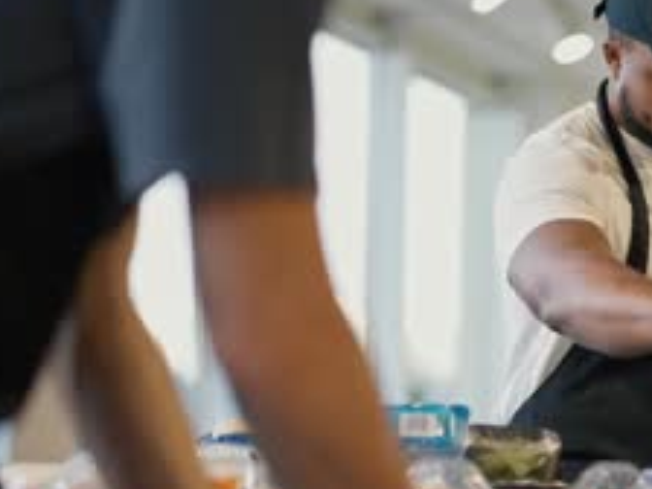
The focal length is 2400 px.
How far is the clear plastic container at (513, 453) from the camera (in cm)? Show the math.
Opposite edges: (465, 451), (559, 458)
True size ≈ 14.2 cm
Size in the image = √((559 - 465)² + (458 - 451)²) = 94 px
Distance from the camera = focal length · true size / size in the image = 2400 · 14.2 / 94 = 362.6 cm
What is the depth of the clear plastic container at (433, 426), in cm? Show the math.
Opposite edges: (390, 420), (469, 420)
True size ≈ 11.3 cm
Size in the image = 469 - 390 = 79 px
Distance from the camera = focal length · true size / size in the image = 2400 · 11.3 / 79 = 343.3 cm
